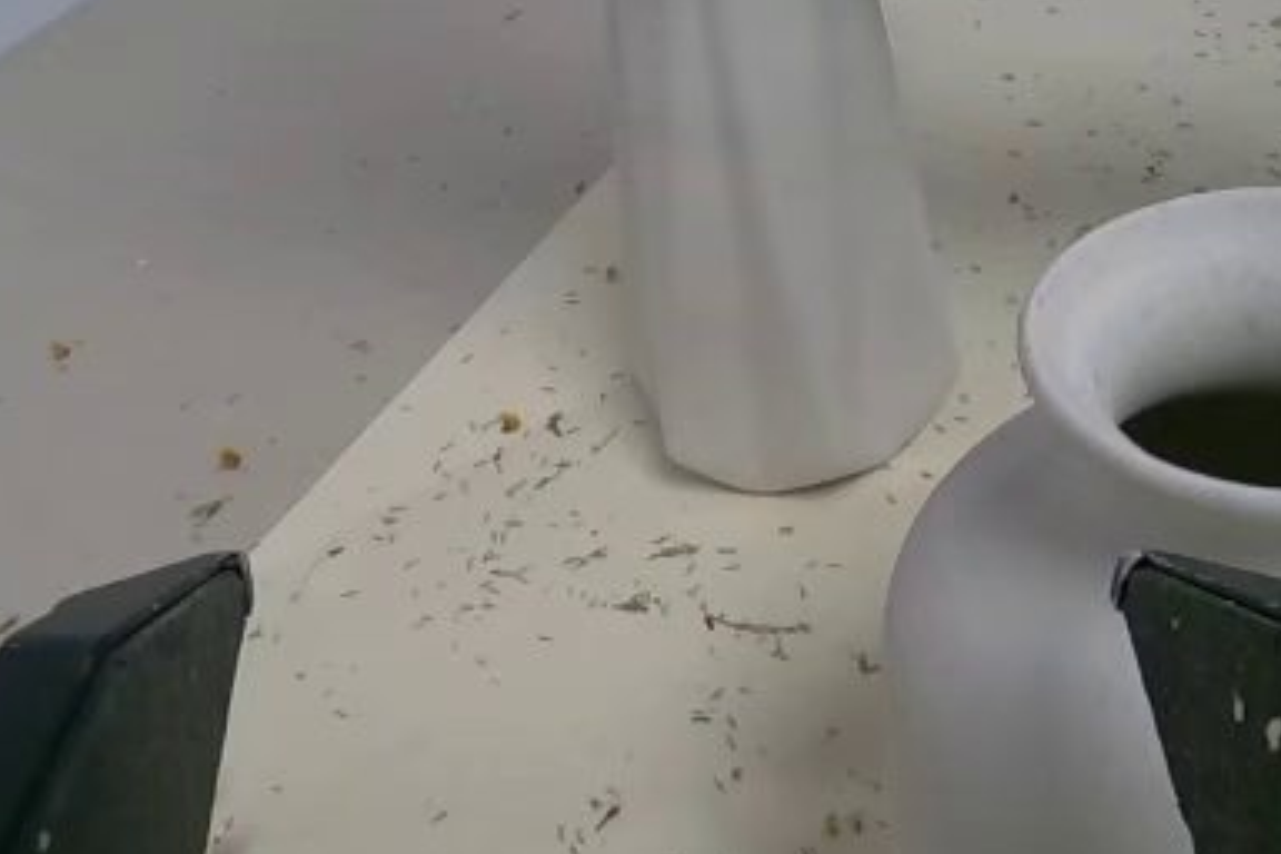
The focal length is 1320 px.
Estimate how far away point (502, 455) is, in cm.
33.7
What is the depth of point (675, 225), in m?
0.264
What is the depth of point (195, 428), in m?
0.376
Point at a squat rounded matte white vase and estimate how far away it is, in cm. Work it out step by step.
Position in the image: (788, 315)
Edge pixels: (617, 167), (898, 107)
Size in pixels = sqrt((898 - 617)**2 + (167 - 107)**2) = 287 px
Actual size ~ 5.7 cm
Depth = focal length * actual size / size in pixels = 1320 * 5.7 / 287 = 26.2 cm
